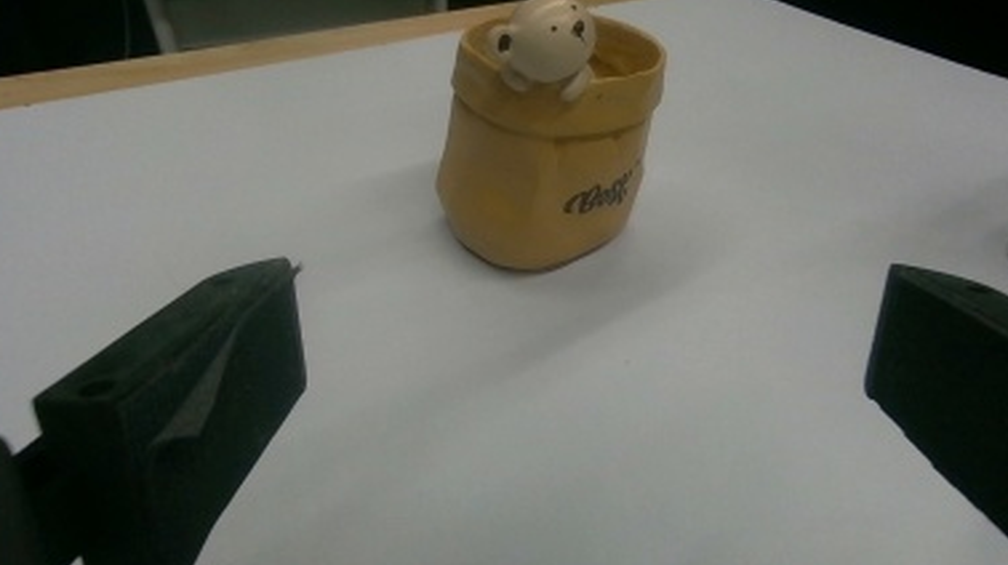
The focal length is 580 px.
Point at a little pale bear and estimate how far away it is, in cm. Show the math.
Position in the image: (542, 30)
Opposite edges: (515, 86), (582, 7)
Size in pixels = √((582 - 515)² + (86 - 7)²) = 104 px
True size ≈ 3.0 cm
Distance from the camera = focal length × true size / size in pixels = 580 × 3.0 / 104 = 16.7 cm
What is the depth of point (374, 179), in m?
0.271
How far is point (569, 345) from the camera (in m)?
0.202
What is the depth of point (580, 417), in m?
0.179
